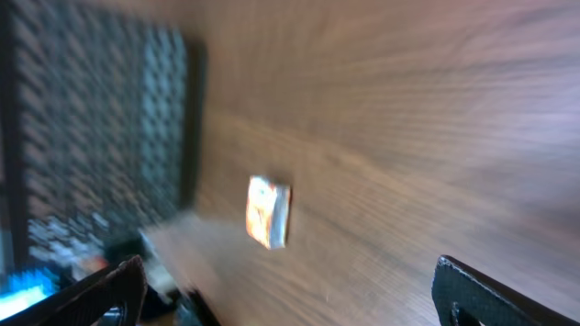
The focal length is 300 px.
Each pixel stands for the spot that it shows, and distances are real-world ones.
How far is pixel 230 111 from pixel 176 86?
103mm

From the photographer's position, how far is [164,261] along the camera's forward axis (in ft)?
2.354

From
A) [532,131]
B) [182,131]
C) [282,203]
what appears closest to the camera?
[532,131]

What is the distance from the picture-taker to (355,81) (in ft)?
0.918

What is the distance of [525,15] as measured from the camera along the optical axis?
18.4 cm

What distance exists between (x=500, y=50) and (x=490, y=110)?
3.9cm

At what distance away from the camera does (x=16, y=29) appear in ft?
1.070

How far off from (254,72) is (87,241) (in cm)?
35.3

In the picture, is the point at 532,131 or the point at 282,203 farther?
the point at 282,203

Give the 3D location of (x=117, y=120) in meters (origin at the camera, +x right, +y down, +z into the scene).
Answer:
(-0.247, -0.061, 0.423)

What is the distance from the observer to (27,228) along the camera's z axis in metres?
0.382

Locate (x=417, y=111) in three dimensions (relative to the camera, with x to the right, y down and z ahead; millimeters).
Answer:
(101, -41, 237)

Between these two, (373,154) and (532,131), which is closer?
(532,131)

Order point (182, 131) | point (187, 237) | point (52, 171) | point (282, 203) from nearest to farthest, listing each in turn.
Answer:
point (282, 203)
point (52, 171)
point (182, 131)
point (187, 237)

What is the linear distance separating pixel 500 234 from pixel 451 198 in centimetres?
3.7

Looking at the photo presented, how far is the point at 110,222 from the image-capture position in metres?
0.455

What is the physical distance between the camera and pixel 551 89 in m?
0.176

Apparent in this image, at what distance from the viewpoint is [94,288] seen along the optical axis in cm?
7.1

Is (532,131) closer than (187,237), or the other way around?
(532,131)

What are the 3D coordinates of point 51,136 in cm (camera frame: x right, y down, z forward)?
(-30.3, -3.4, 37.3)

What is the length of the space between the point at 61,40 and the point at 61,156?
145mm

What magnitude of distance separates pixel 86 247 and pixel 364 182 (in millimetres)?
423

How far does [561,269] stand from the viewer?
0.176 m
